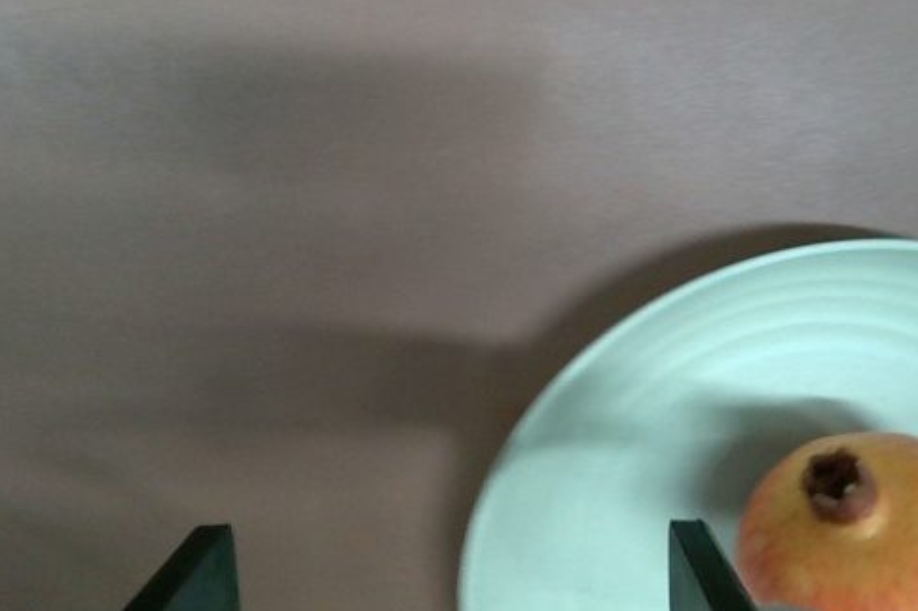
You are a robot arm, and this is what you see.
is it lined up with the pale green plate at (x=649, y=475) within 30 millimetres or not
No

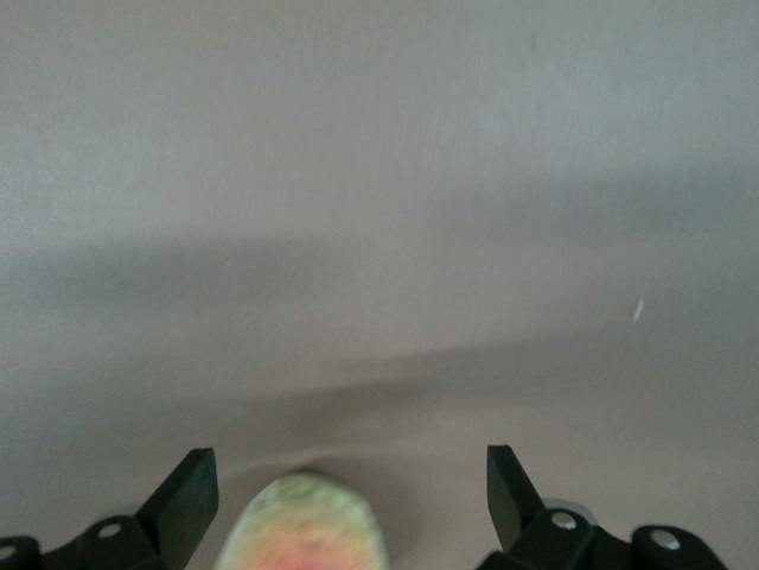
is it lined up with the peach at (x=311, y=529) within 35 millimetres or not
No

